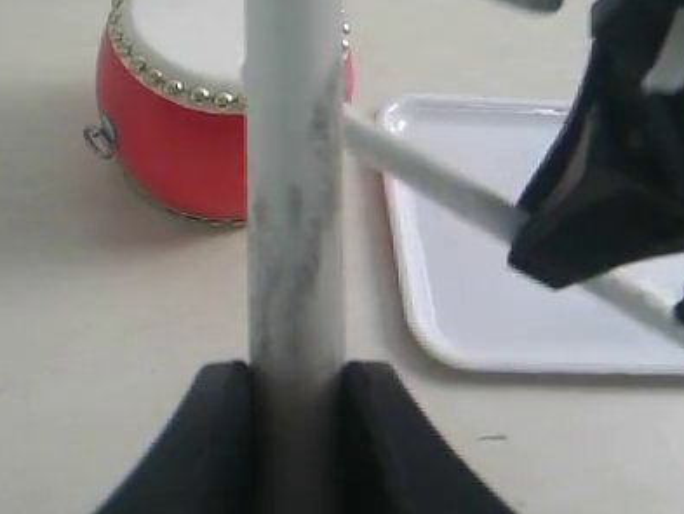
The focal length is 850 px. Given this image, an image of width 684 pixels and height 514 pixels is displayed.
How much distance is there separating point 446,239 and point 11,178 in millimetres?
247

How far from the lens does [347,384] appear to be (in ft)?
0.358

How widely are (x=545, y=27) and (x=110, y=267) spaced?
364mm

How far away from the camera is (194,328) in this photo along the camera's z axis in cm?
43.3

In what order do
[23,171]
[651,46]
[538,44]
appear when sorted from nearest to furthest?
1. [651,46]
2. [23,171]
3. [538,44]

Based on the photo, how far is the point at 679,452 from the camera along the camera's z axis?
43.9 cm

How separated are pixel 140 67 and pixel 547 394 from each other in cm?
25.8

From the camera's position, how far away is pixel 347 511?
110 millimetres

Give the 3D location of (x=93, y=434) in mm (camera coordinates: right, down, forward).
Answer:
(-114, 81, 394)

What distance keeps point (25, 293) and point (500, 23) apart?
1.247ft

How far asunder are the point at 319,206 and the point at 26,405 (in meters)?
0.333

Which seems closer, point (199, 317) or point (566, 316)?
point (199, 317)

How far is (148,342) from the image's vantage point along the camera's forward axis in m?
0.424

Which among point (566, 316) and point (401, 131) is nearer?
point (566, 316)

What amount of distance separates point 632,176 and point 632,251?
0.091 ft

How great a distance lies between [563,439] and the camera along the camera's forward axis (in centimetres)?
43.2

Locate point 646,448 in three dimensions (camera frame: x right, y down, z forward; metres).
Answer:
(0.147, 0.092, 0.438)

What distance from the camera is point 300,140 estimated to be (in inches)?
4.10

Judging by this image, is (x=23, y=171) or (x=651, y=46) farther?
(x=23, y=171)

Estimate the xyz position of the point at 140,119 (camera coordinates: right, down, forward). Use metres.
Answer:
(-0.099, -0.067, 0.411)

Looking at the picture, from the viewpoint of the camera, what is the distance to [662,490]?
42.6 centimetres

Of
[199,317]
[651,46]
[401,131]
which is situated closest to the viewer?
[651,46]

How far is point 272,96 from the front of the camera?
105 millimetres
